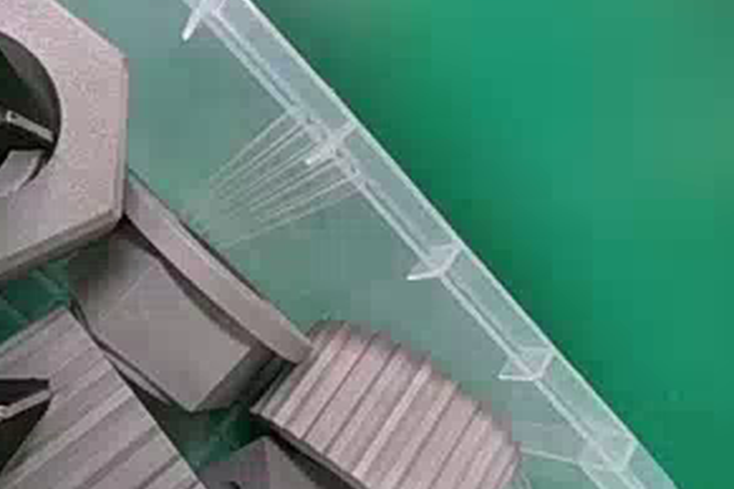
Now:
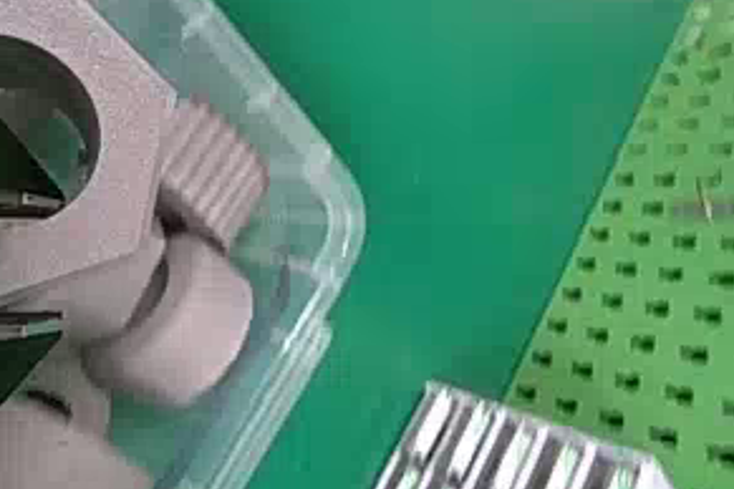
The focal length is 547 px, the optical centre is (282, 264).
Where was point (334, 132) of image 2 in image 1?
[558, 338]
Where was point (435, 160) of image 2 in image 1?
[695, 366]
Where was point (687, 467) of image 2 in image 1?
out of view
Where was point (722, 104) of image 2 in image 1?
out of view
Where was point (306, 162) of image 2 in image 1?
[593, 451]
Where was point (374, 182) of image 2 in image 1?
[615, 402]
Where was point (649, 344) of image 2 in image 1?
out of view
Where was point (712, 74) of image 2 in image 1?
out of view
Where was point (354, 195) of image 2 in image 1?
out of view
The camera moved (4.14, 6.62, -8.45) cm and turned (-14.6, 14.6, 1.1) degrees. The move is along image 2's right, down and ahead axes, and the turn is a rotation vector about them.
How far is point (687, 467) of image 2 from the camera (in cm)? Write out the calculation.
In image 1: out of view, so can't triangulate
Depth by eye ~ 53.0 cm
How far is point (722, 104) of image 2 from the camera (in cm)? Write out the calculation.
In image 1: out of view, so can't triangulate
Depth by eye ~ 74.2 cm
